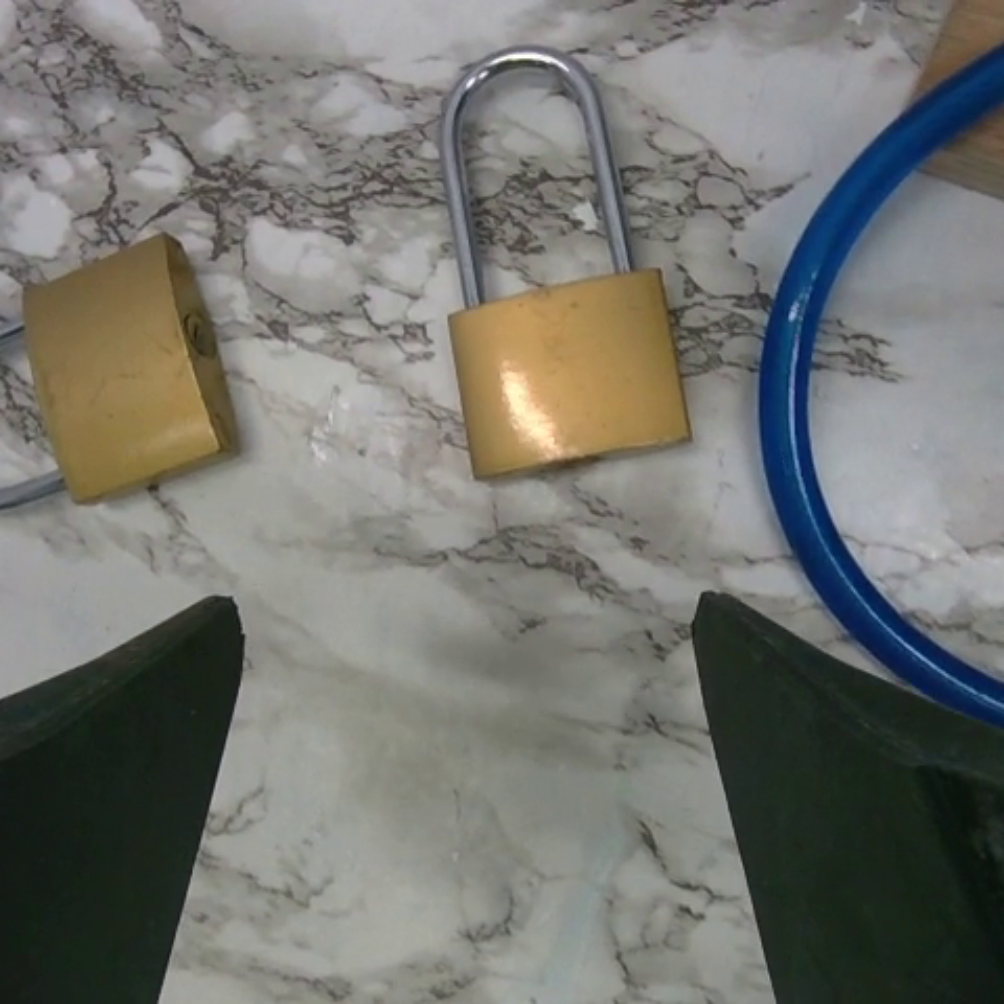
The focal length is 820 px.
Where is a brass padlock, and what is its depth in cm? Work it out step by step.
Position in the image: (565, 367)
Endpoints: (507, 51), (583, 459)
Apparent span = √((583 − 507)² + (459 − 51)²) = 415 px
True span ≈ 11.3 cm
Distance = focal length × true span ÷ apparent span = 820 × 11.3 ÷ 415 = 22.3 cm
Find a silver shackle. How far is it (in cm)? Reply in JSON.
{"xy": [528, 57], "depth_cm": 21.9}
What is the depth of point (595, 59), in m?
0.225
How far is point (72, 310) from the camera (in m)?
0.234
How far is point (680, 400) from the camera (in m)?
0.204
